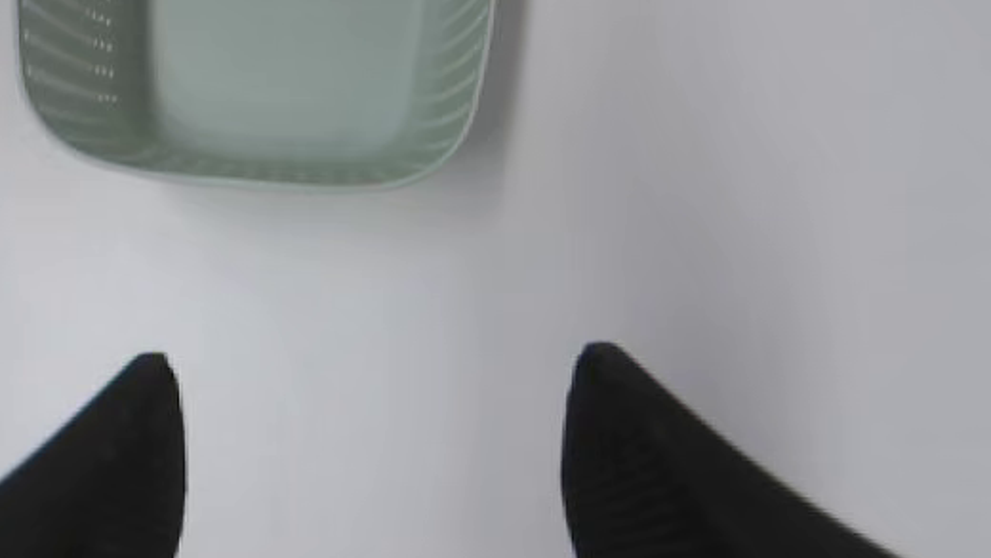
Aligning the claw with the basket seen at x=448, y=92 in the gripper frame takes 1.2 in right and 0.9 in down.
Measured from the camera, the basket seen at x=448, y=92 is 13.3 in away.
